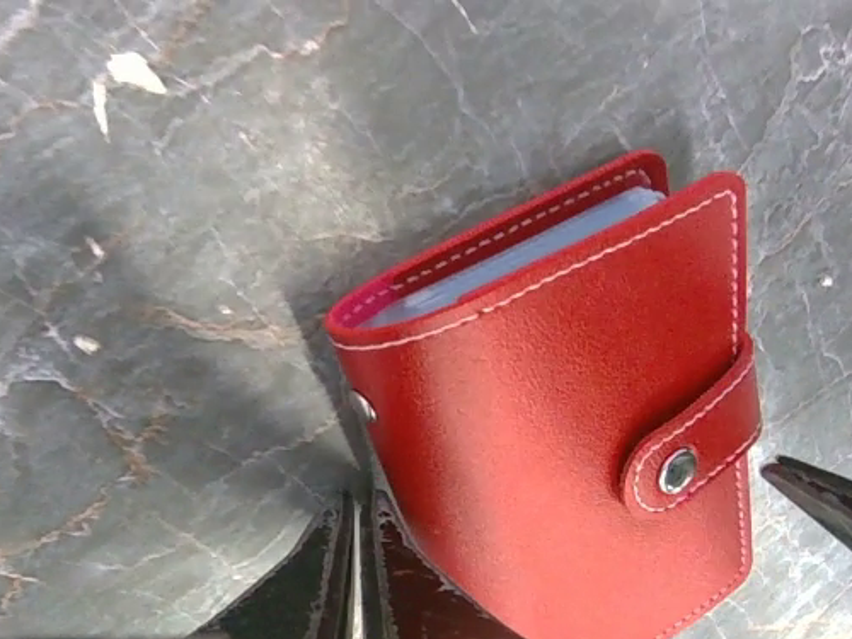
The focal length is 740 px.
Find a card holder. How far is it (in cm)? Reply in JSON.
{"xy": [556, 396], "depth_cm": 12.9}
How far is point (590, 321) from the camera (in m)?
0.12
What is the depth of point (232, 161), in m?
0.12
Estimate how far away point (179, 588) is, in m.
0.15
